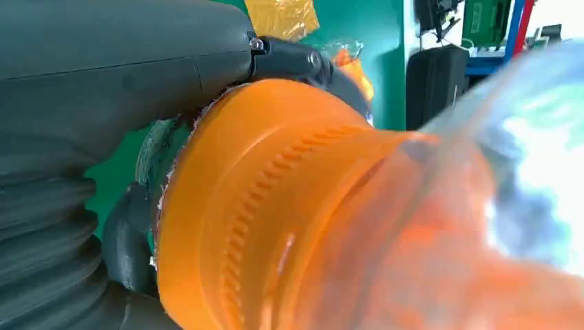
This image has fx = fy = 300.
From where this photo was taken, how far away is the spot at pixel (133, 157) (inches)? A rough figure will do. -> 11
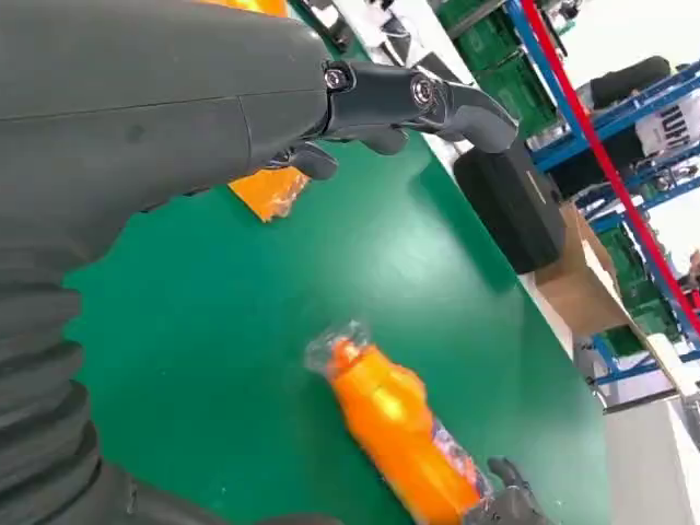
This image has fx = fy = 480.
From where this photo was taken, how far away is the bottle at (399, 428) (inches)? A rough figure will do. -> 15
